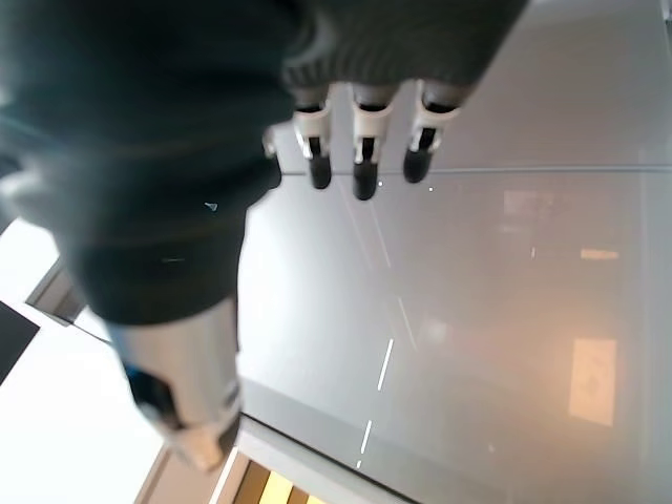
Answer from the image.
lens-to-spot at (319, 356) distance:
35.9 cm
depth of the spot at (96, 58):
3.9 cm
the spot at (476, 415) distance from the spot at (319, 356):
15.6 cm
